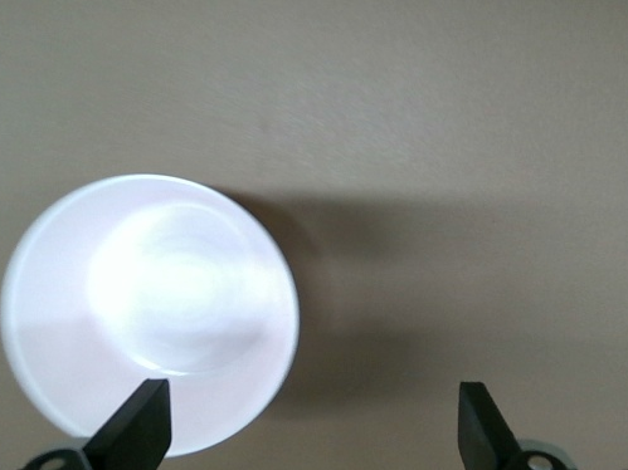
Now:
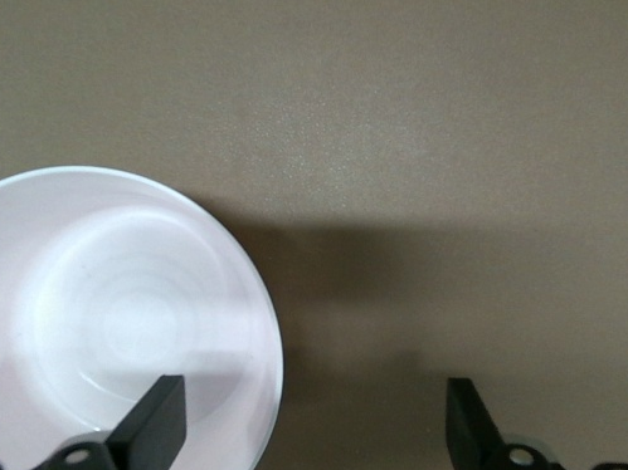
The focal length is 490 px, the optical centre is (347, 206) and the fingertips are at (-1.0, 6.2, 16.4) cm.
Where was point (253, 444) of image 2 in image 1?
[270, 383]
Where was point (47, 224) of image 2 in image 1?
[114, 216]
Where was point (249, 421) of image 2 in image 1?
[266, 367]
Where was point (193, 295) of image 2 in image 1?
[226, 269]
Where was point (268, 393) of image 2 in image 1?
[283, 347]
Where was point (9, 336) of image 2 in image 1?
[88, 297]
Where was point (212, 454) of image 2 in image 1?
[237, 389]
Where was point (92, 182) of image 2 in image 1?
[144, 185]
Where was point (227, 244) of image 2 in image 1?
[253, 229]
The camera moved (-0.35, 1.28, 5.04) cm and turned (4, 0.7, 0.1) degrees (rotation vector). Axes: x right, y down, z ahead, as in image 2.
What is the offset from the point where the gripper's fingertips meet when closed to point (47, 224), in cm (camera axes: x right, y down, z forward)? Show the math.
Same point in image 1: (114, 216)
Lens distortion: small
Corrected for the turn = (114, 216) rotated by (-4, -0.7, -0.1) degrees = (106, 251)
Disparity in x = 106 - 47 = 59 px
Pixels from centre = 106 - 347 = -241 px
Depth = (focal length * move right - pixels from centre * move ahead) / disparity = (490 * (-0.35) - (-241) * 5.04) / 59 = (-171.5 - (-1214.64)) / 59 = 1043.14 / 59 = 17.7 cm
Right of the camera = (x - centre x) * depth / focal length = (47 - 347) * 17.7 / 490 = -10.8 cm
Down from the camera = (y - centre y) * depth / focal length = (224 - 206) * 17.7 / 490 = 0.7 cm
From the fingertips = (right, down, depth) - fingertips = (-10.8, 0.7, 17.7) - (-1.0, 6.2, 16.4) = (-9.8, -5.5, 1.3) cm
Between the fingers? no
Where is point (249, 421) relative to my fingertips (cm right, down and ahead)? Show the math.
Same point in image 1: (266, 367)
Lens distortion: small, but the parallax is too slight for a reliable depth
Depth by eye ≈ 16.5 cm
Right of the camera = (x - centre x) * depth / focal length = (249 - 347) * 16.5 / 490 = -3.3 cm
Down from the camera = (y - centre y) * depth / focal length = (421 - 206) * 16.5 / 490 = 7.2 cm
From the fingertips = (right, down, depth) - fingertips = (-3.3, 7.2, 16.5) - (-1.0, 6.2, 16.4) = (-2.3, 1.0, 0.1) cm
Between the fingers? maybe
